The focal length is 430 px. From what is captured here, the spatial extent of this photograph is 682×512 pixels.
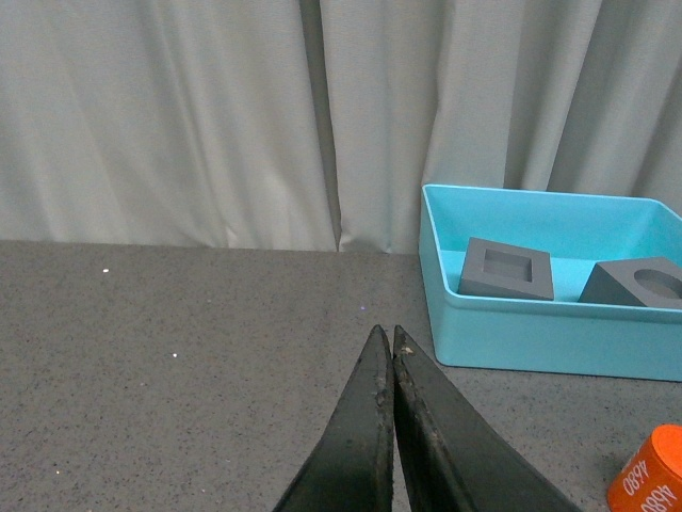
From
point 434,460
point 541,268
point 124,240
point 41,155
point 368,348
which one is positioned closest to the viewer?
point 434,460

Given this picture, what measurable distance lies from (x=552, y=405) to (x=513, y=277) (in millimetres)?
133

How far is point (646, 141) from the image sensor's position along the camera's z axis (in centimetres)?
55.6

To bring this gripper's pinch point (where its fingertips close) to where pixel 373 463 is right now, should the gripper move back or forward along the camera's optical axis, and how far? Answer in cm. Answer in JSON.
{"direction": "back", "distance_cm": 4.1}

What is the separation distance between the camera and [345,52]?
0.455m

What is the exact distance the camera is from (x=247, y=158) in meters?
0.560

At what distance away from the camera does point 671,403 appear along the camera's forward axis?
41.5 centimetres

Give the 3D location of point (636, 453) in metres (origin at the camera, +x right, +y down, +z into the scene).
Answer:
(0.219, 0.141, 0.311)

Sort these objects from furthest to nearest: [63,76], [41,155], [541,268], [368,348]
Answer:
[41,155], [63,76], [541,268], [368,348]

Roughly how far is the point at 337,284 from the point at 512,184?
11.11 inches

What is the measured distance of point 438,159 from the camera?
1.790 ft

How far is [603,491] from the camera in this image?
341mm

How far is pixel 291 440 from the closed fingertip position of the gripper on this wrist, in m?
0.308

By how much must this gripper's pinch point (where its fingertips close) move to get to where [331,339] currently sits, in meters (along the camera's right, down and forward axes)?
(-0.019, 0.068, 0.375)

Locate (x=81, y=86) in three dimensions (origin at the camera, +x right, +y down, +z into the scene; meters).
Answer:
(-0.305, -0.207, 0.496)

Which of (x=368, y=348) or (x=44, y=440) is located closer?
(x=368, y=348)

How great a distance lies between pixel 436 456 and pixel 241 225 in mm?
577

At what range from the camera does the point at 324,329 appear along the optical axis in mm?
489

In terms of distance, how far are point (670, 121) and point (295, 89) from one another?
479mm

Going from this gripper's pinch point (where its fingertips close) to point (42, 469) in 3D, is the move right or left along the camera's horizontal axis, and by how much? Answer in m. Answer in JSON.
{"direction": "left", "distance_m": 0.252}

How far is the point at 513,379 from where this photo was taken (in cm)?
43.5

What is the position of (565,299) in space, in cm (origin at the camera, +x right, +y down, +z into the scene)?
(29.1, 4.7, 54.7)

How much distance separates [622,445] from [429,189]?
354 millimetres

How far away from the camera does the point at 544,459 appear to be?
0.362m

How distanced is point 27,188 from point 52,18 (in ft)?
0.779

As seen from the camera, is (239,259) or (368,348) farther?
(239,259)

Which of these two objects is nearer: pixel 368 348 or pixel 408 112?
pixel 368 348
